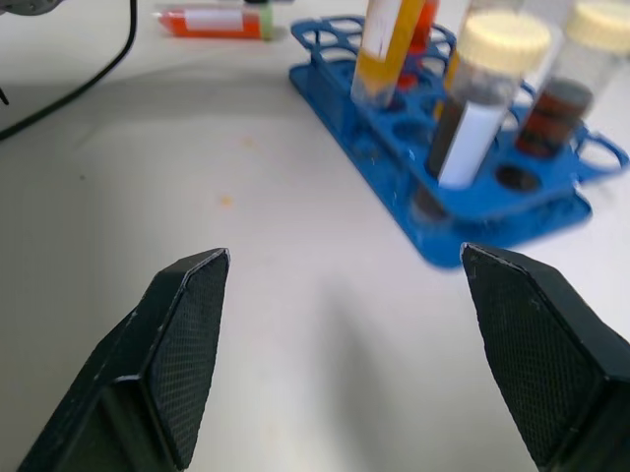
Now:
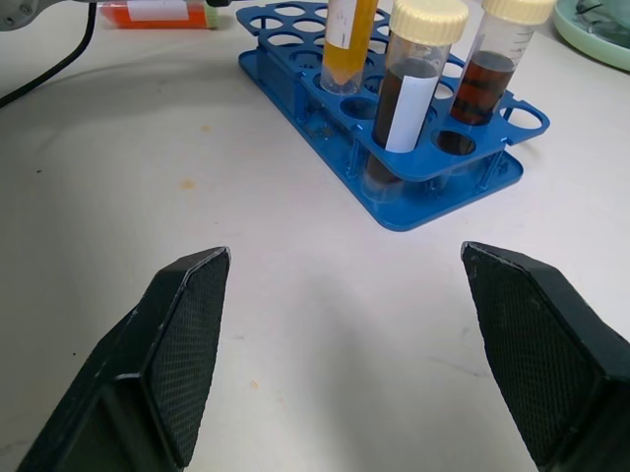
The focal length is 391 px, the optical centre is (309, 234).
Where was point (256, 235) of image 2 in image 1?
[289, 261]
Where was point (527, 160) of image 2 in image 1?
[597, 202]
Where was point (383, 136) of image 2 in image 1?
[436, 165]
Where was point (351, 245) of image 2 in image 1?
[391, 281]
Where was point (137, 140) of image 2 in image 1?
[178, 149]
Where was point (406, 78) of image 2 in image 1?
[468, 104]
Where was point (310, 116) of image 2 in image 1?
[358, 136]
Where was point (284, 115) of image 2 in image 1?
[331, 133]
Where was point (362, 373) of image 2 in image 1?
[392, 432]
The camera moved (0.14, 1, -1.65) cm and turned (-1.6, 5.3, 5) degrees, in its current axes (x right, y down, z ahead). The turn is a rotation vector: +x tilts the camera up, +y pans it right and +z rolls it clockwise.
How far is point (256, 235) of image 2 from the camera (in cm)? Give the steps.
Match in image 1: (289, 261)
Lens distortion: small
Corrected for the turn = (289, 261) rotated by (1.6, -5.3, -5) degrees = (255, 253)
Disparity in y = 253 - 235 = 18 px
Pixels from centre = 253 - 234 = 19 px
Depth = (focal length × move down - pixels from centre × move ahead) / disparity = (391 × 1 - 19 × (-1.65)) / 18 = (391 - (-31.35)) / 18 = 422.35 / 18 = 23.5 cm
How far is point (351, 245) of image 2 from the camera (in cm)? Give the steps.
Match in image 1: (391, 281)
Lens distortion: small
Corrected for the turn = (391, 281) rotated by (1.6, -5.3, -5) degrees = (357, 264)
Disparity in y = 264 - 245 = 19 px
Pixels from centre = 264 - 234 = 30 px
Depth = (focal length × move down - pixels from centre × move ahead) / disparity = (391 × 1 - 30 × (-1.65)) / 19 = (391 - (-49.5)) / 19 = 440.5 / 19 = 23.2 cm
